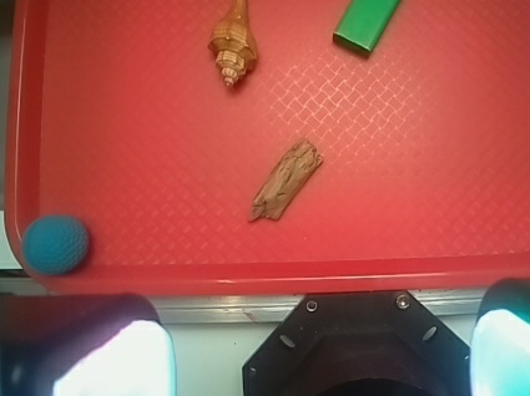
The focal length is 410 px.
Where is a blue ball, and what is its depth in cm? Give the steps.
Location: (56, 243)
Edge pixels: (23, 245), (89, 245)
Size in pixels = 89 - 23 = 66 px
True size ~ 4.4 cm
Distance = focal length * true size / size in pixels = 410 * 4.4 / 66 = 27.3 cm
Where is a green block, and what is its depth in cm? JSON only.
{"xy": [371, 11], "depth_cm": 28.8}
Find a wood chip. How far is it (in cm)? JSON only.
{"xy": [284, 182], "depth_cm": 27.9}
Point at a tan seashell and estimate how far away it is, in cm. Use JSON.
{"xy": [232, 51], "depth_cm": 27.5}
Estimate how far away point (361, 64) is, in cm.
29.8
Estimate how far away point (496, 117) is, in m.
0.290
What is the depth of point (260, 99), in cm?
29.8
